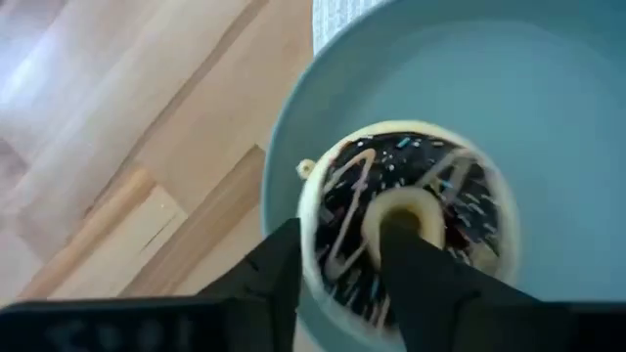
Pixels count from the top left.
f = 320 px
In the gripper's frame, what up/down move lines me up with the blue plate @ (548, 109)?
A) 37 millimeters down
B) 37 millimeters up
B
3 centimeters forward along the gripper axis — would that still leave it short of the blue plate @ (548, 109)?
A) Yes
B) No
A
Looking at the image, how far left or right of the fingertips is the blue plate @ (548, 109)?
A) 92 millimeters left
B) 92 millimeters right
B
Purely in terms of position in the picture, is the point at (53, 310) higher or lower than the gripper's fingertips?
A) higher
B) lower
B
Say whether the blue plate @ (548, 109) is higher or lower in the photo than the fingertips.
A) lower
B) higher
B
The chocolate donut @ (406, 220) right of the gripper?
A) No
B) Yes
B
